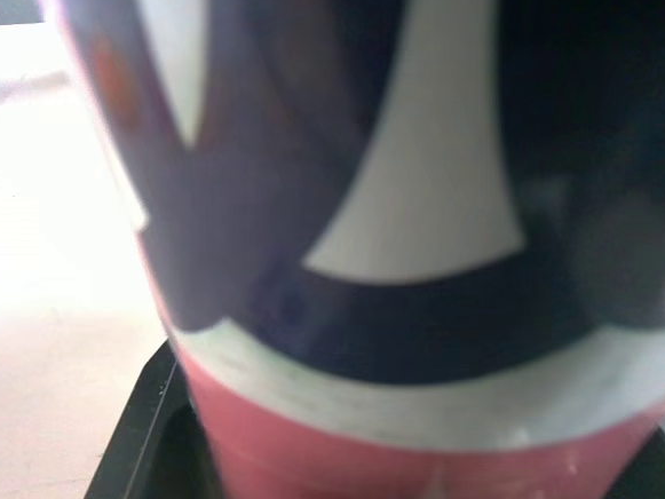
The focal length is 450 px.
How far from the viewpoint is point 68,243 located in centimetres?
18.3

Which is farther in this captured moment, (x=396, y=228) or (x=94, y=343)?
(x=94, y=343)

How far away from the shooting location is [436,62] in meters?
0.05

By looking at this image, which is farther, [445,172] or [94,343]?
[94,343]

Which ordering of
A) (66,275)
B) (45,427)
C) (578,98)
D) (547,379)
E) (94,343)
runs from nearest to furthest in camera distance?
(578,98), (547,379), (45,427), (94,343), (66,275)

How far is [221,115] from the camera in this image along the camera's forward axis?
62 mm

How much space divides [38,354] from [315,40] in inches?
5.52

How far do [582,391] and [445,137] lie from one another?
57 millimetres

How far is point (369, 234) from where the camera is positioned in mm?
62

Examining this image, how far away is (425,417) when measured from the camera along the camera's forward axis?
0.218ft

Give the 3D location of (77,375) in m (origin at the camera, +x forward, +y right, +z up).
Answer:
(0.130, -0.074, -0.037)

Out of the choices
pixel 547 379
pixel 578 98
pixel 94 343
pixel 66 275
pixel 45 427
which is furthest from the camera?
pixel 66 275

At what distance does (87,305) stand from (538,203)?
5.82 inches

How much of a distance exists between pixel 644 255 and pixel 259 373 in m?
0.06

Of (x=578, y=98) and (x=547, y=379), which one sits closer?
(x=578, y=98)

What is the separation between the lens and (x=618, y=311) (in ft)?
0.24

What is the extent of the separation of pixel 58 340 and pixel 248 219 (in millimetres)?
111

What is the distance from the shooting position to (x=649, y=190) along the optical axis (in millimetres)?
62

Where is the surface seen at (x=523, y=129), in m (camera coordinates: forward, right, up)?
(0.055, 0.023, 0.015)

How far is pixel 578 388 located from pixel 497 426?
0.070ft

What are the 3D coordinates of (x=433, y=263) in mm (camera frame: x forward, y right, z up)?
(61, 14, -2)

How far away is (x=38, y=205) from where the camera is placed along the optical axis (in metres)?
0.21

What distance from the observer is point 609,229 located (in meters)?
0.06
